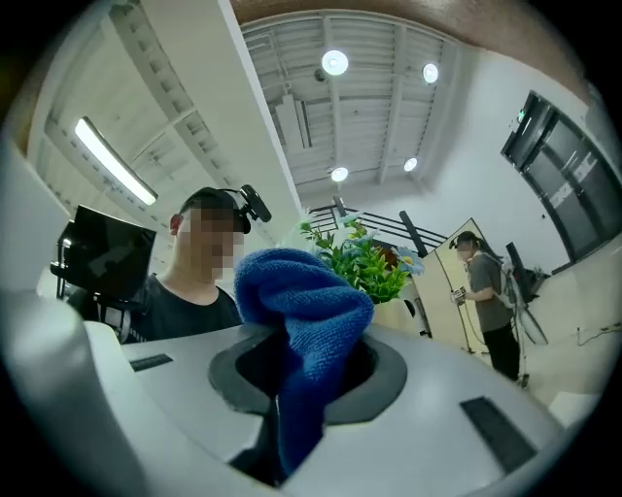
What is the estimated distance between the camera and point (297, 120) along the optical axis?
11.255 feet

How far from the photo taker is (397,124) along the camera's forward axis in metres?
3.767

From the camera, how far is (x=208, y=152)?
129.3 cm

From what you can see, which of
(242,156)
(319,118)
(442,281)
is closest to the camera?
(242,156)

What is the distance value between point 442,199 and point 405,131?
116.64 inches

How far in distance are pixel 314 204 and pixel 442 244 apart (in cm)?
463.7

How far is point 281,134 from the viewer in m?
3.798

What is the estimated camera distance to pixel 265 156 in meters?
1.142

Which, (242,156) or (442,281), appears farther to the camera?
(442,281)

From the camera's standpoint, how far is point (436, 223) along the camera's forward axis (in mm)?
4425

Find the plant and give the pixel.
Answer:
(365, 262)

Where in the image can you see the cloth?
(300,321)

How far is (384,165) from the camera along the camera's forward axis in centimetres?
499.3

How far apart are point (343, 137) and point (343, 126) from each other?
14.51 inches

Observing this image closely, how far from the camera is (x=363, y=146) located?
4522mm

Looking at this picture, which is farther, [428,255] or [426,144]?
[426,144]

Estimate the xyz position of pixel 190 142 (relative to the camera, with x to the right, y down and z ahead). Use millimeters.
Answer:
(-1229, -1044, 1048)

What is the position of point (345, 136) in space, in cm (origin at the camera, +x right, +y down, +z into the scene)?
(115.1, -361.9, 417.2)

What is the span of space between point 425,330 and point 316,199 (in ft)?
19.389
